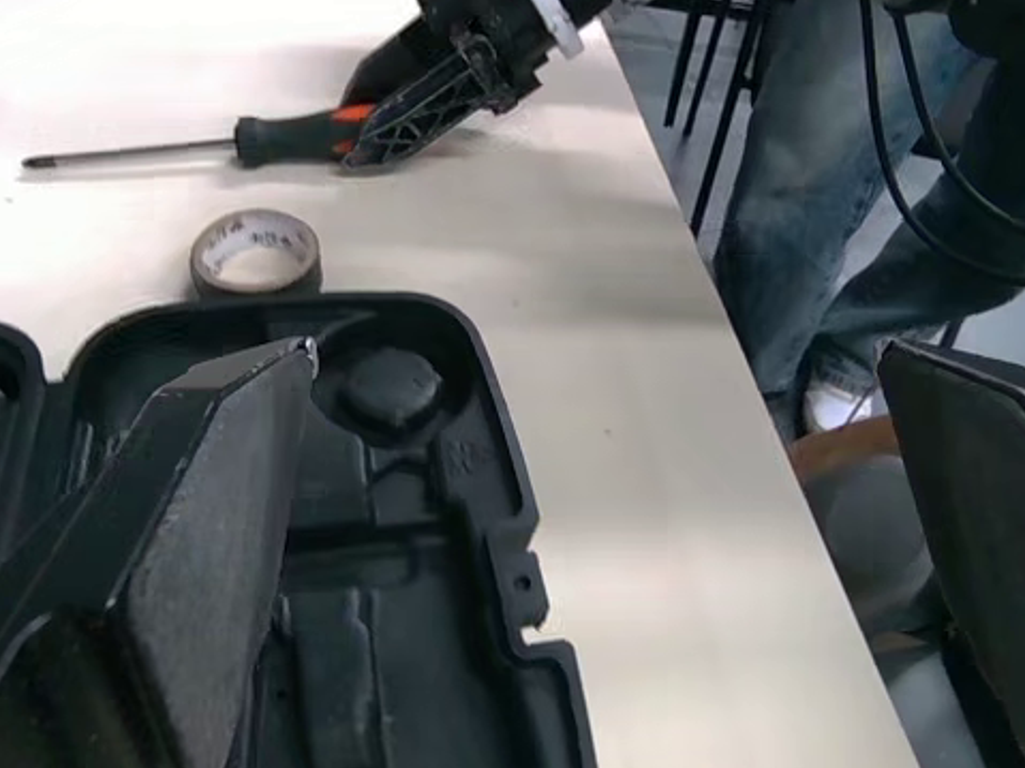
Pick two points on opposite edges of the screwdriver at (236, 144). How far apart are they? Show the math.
Physical size ≈ 14.1 cm
Edges: (31, 169), (360, 130)
Size in pixels = √((360 − 31)² + (169 − 130)²) = 331 px
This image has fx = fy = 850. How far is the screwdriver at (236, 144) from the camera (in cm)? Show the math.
Depth = focal length × physical size / size in pixels = 850 × 14.1 / 331 = 36.2 cm
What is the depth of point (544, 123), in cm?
42.7
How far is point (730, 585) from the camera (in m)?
0.27
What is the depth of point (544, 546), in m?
0.27
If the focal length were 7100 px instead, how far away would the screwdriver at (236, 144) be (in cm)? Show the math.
Depth = focal length × physical size / size in pixels = 7100 × 14.1 / 331 = 302.4 cm
